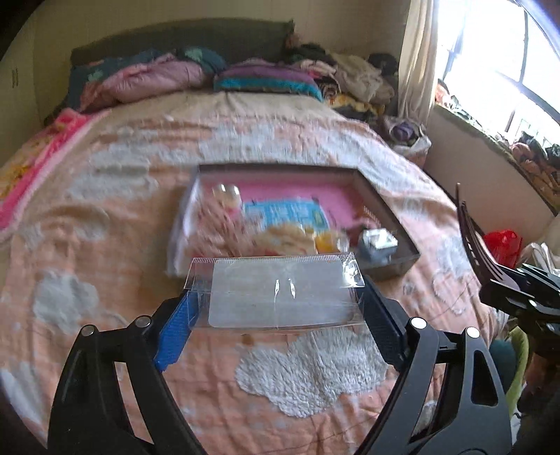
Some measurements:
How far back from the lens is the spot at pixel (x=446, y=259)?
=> 298 millimeters
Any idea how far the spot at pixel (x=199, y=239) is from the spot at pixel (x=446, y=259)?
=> 395 millimeters
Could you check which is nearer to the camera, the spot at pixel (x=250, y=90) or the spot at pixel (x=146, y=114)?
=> the spot at pixel (x=146, y=114)
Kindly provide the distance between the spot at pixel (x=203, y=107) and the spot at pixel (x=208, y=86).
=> 479 millimeters
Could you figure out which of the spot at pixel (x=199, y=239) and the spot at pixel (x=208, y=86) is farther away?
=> the spot at pixel (x=208, y=86)
